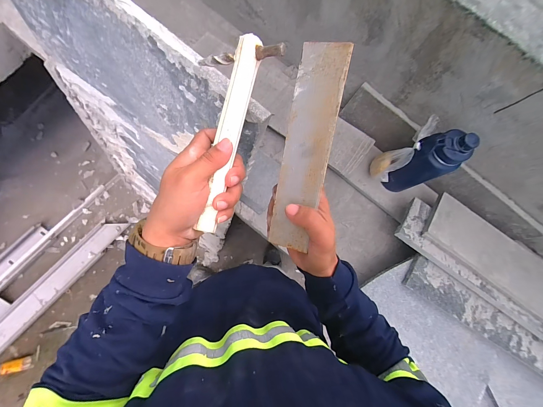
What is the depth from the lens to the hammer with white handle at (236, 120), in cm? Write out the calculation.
Edges: (268, 45), (196, 230)
True size parallel to the image plane ≈ 21.8 cm
Size in the image = √((268 - 196)² + (230 - 45)²) = 199 px
Focal length ≈ 250 px
Distance from the camera = focal length · true size / size in the image = 250 · 21.8 / 199 = 27.4 cm
